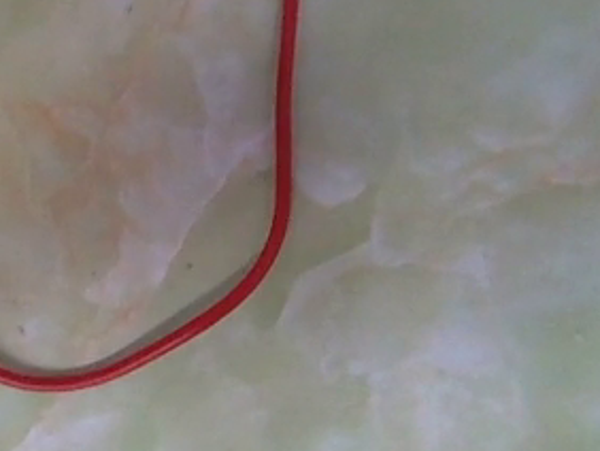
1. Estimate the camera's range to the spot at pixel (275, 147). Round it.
Close to 18 cm.
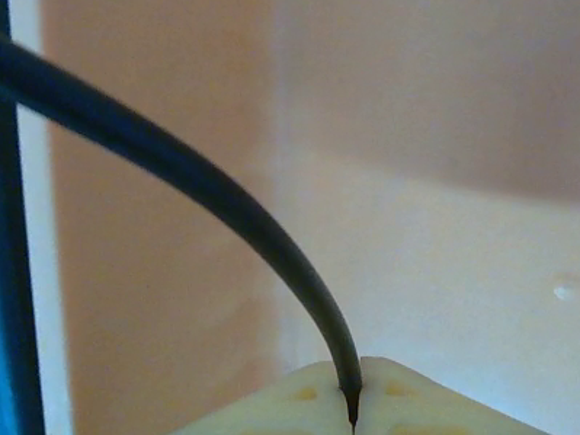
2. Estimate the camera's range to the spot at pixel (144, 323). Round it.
Close to 11 cm.
